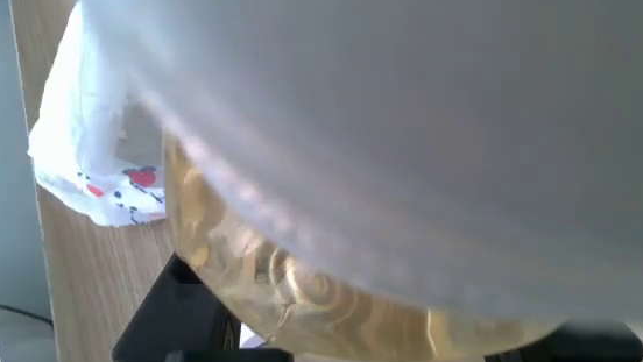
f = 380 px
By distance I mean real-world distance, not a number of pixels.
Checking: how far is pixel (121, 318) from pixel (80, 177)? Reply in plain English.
About 118 millimetres, straight-line.

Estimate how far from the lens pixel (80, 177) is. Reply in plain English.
Around 278 millimetres.

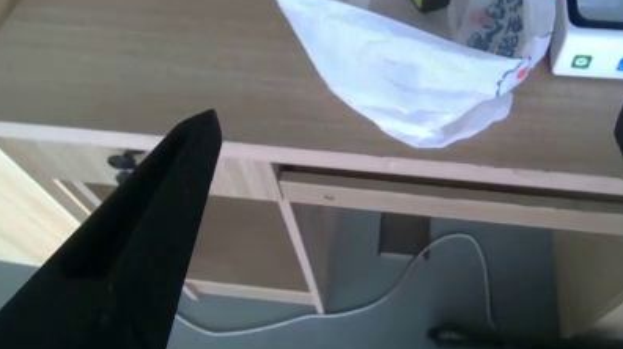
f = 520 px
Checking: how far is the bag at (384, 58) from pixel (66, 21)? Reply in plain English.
About 384 millimetres, straight-line.

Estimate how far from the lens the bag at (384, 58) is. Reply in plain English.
Around 425 millimetres.

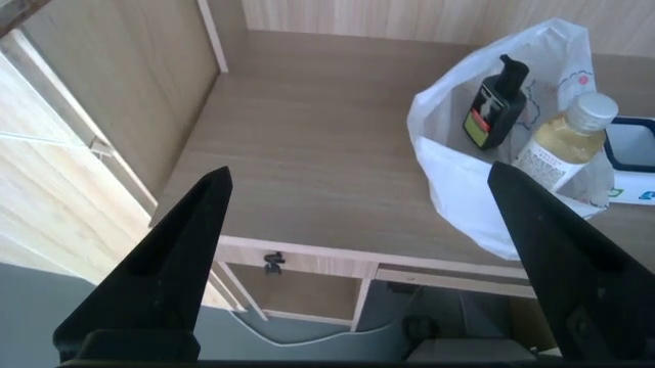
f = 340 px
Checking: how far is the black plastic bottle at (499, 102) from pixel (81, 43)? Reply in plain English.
About 505 millimetres, straight-line.

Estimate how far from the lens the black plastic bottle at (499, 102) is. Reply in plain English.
Around 460 millimetres.

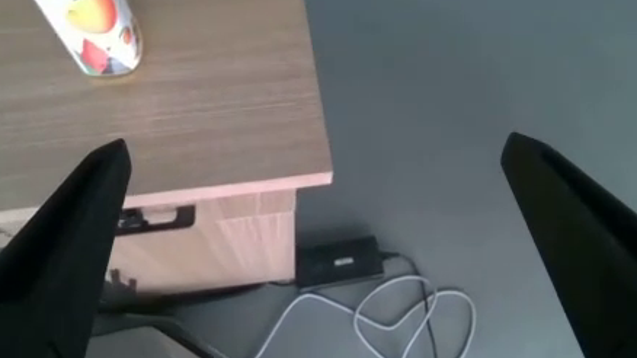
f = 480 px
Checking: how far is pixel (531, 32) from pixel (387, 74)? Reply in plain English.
About 467 millimetres, straight-line.

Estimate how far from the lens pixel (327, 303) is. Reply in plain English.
Around 1113 millimetres.

